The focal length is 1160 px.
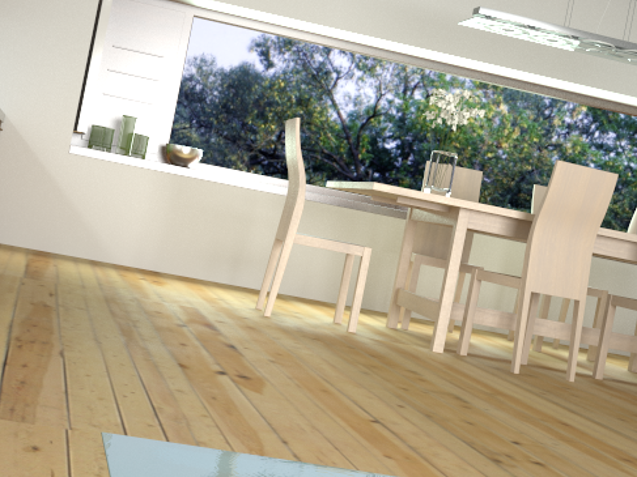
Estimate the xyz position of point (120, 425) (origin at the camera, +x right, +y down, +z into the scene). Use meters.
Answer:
(-0.44, 0.42, 2.59)

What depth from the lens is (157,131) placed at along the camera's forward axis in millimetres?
7750

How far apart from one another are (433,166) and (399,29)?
1866 mm

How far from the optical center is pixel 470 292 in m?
5.86

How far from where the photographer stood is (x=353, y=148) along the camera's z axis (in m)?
8.13

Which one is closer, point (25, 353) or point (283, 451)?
point (283, 451)

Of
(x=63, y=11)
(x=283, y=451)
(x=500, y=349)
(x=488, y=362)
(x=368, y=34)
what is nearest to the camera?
(x=283, y=451)

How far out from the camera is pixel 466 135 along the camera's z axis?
831cm

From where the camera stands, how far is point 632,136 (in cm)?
861

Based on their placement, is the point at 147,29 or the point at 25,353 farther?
the point at 147,29

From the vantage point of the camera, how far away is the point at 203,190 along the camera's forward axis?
294 inches

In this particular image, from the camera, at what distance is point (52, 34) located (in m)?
7.20

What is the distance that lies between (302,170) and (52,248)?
2.19 meters

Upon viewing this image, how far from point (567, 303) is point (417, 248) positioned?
1.12 meters

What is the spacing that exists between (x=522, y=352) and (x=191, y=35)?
3.28m

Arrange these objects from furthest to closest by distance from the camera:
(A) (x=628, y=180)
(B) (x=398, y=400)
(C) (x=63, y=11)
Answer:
(A) (x=628, y=180), (C) (x=63, y=11), (B) (x=398, y=400)

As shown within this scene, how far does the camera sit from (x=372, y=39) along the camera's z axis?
25.5ft

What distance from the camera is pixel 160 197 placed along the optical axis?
7414 millimetres

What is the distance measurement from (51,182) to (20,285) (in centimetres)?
233

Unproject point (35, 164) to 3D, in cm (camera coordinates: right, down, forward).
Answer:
(-178, -47, 722)

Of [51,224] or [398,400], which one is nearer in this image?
[398,400]

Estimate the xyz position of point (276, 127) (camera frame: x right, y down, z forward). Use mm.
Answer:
(-291, -771, 7997)

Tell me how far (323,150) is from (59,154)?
6.13 ft
